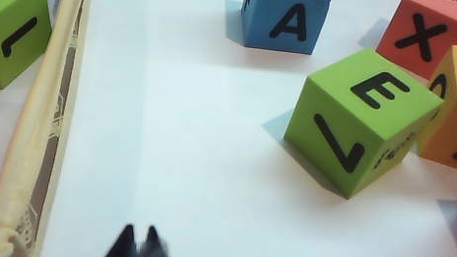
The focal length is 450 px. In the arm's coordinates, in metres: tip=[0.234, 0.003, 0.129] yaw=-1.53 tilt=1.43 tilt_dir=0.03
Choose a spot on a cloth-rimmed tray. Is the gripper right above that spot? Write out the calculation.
Cloth-rimmed tray: pixel (47, 112)
Going straight down, the gripper lands: below the image
Error right in the image ~ -0.048 m
Error up in the image ~ 0.093 m
Image right, in the arm's axes = (cos(yaw), sin(yaw)) = (cos(-1.53), sin(-1.53)) = (0.041, -0.999)
Image up, in the arm's axes = (-sin(yaw), cos(yaw)) = (0.999, 0.041)
Move = error right * image right + error up * image up = -0.048 * (0.041, -0.999) + 0.093 * (0.999, 0.041) = (0.091, 0.052) m
Target = tip + move = (0.234, 0.003) + (0.091, 0.052) = (0.325, 0.055) m
Distance to move = sqrt(0.091**2 + 0.052**2) = 0.105 m
Lined up (within 0.02 m)? 0.105 >= 0.02, so no
